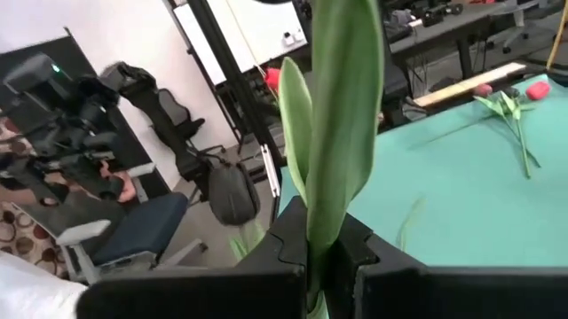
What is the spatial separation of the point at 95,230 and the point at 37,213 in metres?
0.705

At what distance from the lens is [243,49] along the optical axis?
3.235 m

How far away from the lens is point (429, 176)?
0.591m

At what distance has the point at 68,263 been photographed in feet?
5.323

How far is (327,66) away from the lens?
0.067 m

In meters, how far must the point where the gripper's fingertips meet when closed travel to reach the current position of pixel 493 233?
0.444

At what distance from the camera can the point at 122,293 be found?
0.035m

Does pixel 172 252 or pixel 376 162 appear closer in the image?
pixel 376 162

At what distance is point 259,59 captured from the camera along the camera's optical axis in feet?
10.821

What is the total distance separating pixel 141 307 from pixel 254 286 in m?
0.015

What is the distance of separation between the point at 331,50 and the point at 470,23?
3.921ft

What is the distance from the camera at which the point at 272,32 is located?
3.179m

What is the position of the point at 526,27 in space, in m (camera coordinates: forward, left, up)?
(3.158, -2.619, 1.466)

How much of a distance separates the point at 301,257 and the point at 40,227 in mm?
2399

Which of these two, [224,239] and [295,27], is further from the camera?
[295,27]

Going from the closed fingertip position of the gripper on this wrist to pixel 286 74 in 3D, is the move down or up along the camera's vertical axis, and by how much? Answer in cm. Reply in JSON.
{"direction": "up", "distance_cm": 4.8}

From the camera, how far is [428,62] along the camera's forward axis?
11.514ft

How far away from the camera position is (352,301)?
2.48 inches

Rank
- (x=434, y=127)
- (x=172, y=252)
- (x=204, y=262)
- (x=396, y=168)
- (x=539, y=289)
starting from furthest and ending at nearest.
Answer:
(x=172, y=252) > (x=204, y=262) > (x=434, y=127) > (x=396, y=168) > (x=539, y=289)

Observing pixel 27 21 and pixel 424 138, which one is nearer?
pixel 424 138

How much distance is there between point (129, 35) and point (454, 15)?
11.010 feet

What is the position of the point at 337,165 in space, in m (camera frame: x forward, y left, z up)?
(0.075, -0.012, -0.001)

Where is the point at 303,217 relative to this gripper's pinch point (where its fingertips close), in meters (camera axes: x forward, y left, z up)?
(-0.024, 0.007, 0.002)

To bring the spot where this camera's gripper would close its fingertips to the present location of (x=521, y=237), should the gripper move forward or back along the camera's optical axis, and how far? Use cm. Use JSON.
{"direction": "forward", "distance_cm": 29.8}

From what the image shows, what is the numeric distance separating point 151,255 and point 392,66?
146.1cm

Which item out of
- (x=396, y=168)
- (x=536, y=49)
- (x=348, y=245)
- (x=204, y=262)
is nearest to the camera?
(x=348, y=245)

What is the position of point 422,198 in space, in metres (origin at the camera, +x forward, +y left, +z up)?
(0.548, -0.252, -0.072)
